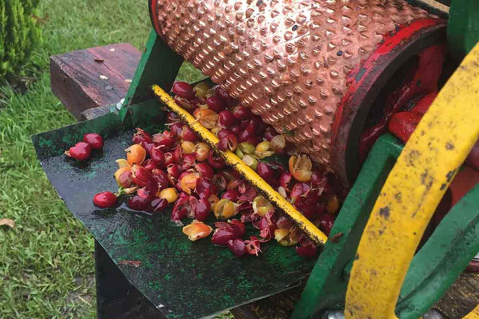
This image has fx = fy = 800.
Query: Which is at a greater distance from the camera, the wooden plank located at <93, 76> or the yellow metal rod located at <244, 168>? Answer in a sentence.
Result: The wooden plank sits farther back.
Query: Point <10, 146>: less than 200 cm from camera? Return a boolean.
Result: true
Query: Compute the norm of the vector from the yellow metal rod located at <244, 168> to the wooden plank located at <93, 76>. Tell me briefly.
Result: About 35.7 cm.
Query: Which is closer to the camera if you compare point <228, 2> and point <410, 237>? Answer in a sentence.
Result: That would be point <410, 237>.
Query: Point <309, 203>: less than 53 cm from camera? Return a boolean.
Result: false
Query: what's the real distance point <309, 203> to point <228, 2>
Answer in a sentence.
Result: I'd say 18.4 cm.
